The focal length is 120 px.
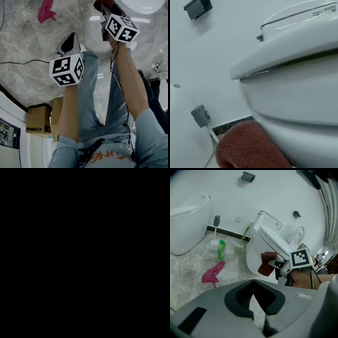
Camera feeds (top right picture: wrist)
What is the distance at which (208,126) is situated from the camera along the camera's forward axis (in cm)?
57.1

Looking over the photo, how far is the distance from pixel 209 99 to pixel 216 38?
512 millimetres

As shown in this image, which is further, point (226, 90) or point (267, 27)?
point (226, 90)

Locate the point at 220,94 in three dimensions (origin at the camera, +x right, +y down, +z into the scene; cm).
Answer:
(-28.8, 8.6, 102.9)

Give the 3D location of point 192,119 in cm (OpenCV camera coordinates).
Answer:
(-42.2, 21.6, 75.2)

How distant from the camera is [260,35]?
56.1 cm

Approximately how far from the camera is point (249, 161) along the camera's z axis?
0.070 m

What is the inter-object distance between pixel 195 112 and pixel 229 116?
0.549 metres

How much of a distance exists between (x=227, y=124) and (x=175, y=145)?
1.813 feet

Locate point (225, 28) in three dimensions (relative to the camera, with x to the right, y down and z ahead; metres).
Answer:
(-0.219, -0.418, 0.900)

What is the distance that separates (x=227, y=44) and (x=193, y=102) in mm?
491

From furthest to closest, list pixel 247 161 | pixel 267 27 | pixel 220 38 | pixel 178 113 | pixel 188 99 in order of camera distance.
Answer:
pixel 220 38
pixel 188 99
pixel 178 113
pixel 267 27
pixel 247 161

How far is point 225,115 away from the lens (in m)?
1.065

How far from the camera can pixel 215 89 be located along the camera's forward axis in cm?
103.1

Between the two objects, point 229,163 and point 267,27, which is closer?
point 229,163

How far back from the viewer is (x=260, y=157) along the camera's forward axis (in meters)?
0.071

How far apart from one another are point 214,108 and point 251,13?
830 mm

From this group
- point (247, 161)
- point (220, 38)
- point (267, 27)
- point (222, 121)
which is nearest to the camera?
point (247, 161)

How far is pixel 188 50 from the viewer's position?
1.014m

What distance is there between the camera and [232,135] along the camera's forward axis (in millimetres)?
82

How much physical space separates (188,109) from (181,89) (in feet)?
0.530

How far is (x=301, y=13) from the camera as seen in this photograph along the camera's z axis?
0.478 metres
